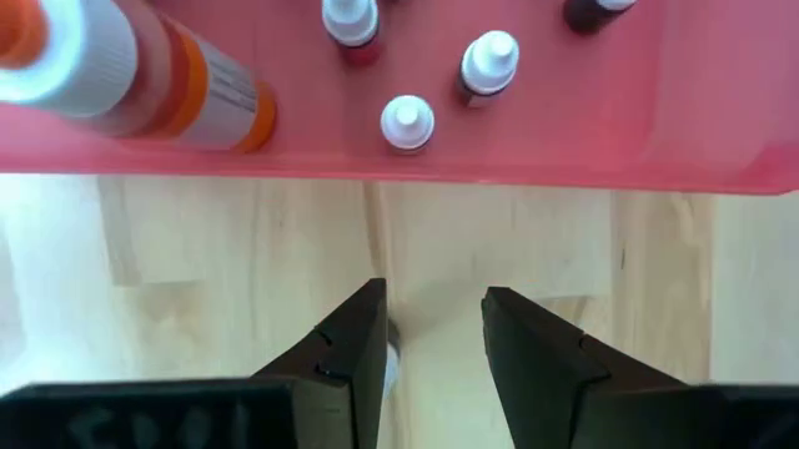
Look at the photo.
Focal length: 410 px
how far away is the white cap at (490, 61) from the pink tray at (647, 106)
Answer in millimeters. approx. 84 millimeters
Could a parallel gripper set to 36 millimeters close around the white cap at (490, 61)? yes
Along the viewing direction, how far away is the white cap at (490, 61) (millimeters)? approx. 124 millimeters
